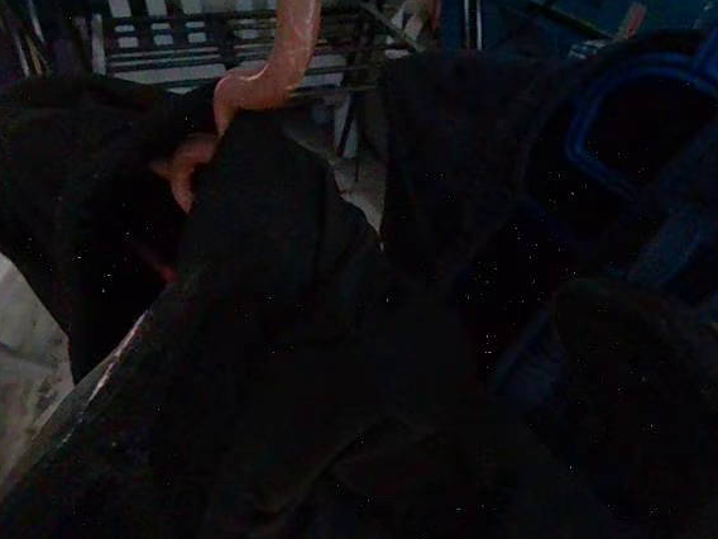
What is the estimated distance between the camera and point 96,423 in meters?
0.059

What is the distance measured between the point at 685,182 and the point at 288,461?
17.2cm

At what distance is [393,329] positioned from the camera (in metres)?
0.120

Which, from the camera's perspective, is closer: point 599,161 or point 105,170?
point 105,170

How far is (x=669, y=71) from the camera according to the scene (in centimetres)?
18.9

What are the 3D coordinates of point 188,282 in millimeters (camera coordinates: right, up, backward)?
(-26, -2, -79)

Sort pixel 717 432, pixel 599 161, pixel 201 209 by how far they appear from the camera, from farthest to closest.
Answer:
pixel 599 161
pixel 201 209
pixel 717 432

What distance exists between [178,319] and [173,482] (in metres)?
0.022

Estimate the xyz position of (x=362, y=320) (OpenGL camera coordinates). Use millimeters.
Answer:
(1, -12, -118)

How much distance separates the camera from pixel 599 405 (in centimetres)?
8.9

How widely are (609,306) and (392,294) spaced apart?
0.054 metres

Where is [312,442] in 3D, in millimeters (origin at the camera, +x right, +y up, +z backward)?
(-9, -35, -104)

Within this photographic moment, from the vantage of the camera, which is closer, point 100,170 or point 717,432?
point 717,432

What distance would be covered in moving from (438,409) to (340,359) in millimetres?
25

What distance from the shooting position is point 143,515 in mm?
65

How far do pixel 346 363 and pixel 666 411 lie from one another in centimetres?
6.2

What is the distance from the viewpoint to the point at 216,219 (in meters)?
0.101

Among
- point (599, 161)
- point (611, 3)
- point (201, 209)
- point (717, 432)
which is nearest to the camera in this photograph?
point (717, 432)

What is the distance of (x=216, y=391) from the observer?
8.2 cm

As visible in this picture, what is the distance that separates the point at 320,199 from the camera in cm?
11.6

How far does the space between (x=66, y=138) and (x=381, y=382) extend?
0.120 metres

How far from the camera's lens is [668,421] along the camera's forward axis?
7.1 cm

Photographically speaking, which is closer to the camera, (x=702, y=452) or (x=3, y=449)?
(x=702, y=452)
